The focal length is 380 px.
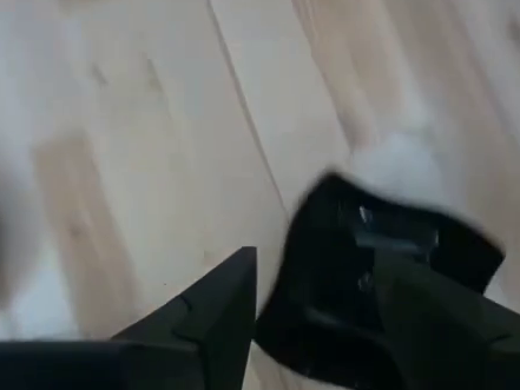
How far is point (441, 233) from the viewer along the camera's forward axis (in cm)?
18.3

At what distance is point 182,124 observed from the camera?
0.226 meters

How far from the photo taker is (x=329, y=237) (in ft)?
0.637

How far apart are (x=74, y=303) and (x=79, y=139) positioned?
0.321 ft

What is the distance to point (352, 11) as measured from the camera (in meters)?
0.212

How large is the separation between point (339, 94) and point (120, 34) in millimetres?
141

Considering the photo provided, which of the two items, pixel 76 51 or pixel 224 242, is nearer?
pixel 224 242

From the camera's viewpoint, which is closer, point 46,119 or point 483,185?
point 483,185

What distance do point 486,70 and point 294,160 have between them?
0.111m

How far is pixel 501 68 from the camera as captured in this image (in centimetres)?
19.2

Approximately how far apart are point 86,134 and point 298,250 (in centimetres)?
14.7

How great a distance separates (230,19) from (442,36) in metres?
0.120

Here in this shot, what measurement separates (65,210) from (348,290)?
17.2 centimetres

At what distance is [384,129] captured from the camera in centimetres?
20.2

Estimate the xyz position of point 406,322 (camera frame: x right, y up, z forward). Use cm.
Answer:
(3.3, -2.8, 8.3)

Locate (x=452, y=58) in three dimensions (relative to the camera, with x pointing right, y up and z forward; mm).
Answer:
(102, 73, 198)

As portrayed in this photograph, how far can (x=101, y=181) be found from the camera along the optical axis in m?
0.233

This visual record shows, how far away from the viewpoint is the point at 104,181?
23.3cm

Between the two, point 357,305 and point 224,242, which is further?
point 224,242

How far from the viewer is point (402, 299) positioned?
8.5 centimetres

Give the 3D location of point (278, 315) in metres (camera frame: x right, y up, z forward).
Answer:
(0.010, -0.062, 0.197)
